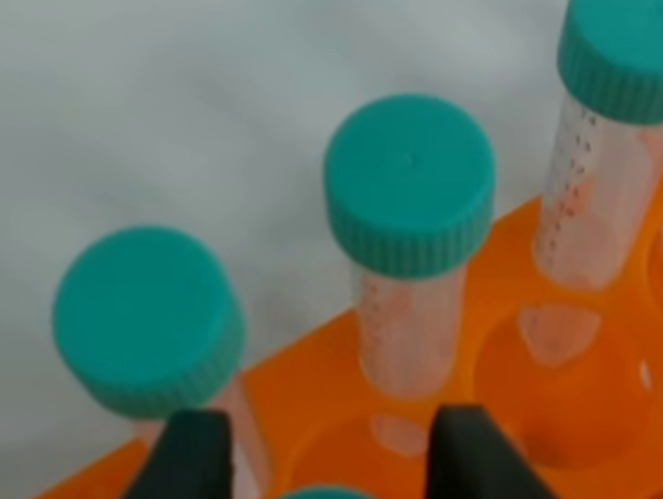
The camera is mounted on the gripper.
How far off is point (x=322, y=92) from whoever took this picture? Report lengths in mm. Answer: 299 mm
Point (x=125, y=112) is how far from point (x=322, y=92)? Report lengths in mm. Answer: 54 mm
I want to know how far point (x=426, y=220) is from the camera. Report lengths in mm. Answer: 136 mm
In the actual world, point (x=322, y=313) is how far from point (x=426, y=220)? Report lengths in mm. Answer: 135 mm
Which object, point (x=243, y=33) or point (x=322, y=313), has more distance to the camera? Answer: point (x=243, y=33)
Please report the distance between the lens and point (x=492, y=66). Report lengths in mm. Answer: 301 mm
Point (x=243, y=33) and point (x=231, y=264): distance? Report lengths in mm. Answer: 73 mm
